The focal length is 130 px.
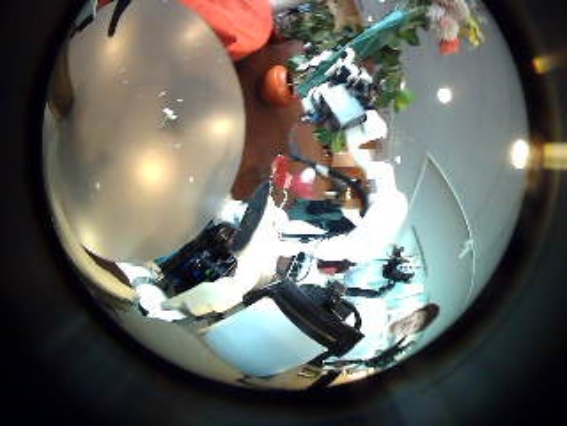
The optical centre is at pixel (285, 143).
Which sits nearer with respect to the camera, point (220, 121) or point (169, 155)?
point (169, 155)

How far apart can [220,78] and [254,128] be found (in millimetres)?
1382

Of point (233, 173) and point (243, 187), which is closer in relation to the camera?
point (233, 173)

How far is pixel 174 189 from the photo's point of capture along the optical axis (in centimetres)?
31.7

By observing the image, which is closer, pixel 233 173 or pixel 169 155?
pixel 169 155

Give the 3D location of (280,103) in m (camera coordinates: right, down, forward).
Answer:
(-0.073, -0.602, 1.949)

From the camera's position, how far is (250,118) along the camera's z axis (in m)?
1.819

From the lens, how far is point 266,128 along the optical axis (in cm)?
218.3

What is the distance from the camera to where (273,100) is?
6.240ft

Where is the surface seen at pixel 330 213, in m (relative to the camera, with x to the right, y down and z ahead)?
(0.885, 1.376, 2.399)

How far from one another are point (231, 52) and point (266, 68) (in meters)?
1.310

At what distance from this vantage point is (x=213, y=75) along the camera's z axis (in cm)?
47.6

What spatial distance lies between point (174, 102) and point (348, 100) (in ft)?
1.561

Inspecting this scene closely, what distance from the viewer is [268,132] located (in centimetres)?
222.3

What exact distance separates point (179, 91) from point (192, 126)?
0.128m

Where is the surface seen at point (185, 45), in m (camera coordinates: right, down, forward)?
(-0.370, -0.364, 0.339)

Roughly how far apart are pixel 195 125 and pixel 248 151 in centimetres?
136.9

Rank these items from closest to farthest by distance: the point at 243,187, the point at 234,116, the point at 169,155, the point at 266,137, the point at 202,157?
the point at 169,155
the point at 202,157
the point at 234,116
the point at 243,187
the point at 266,137

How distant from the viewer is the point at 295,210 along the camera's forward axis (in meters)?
2.582

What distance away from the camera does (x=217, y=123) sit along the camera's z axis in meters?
0.495

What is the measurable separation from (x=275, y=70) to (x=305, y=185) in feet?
5.271

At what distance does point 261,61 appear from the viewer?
6.975 feet

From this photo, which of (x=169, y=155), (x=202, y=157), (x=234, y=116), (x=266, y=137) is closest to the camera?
(x=169, y=155)
